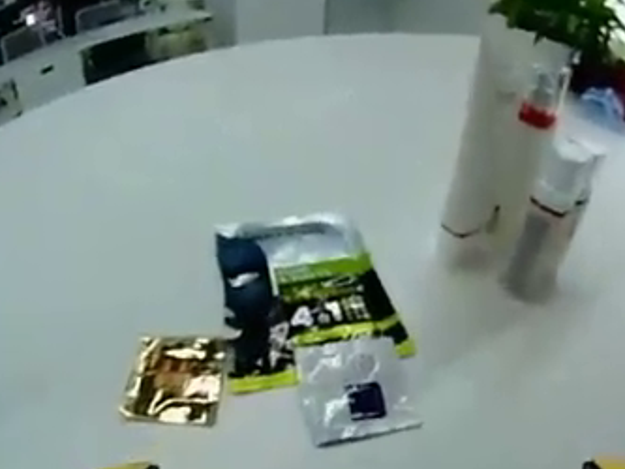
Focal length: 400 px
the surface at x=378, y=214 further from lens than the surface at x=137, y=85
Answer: Nope
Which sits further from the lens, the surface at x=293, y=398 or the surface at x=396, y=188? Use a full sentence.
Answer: Ranking the surface at x=396, y=188 and the surface at x=293, y=398 by depth, the farther comes out as the surface at x=396, y=188.
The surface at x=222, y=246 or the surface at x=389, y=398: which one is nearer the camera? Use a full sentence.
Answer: Of the two, the surface at x=222, y=246 and the surface at x=389, y=398, the one nearest the camera is the surface at x=389, y=398.
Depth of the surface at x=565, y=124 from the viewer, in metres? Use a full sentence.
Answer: The surface at x=565, y=124 has a depth from the camera of 0.611 m.
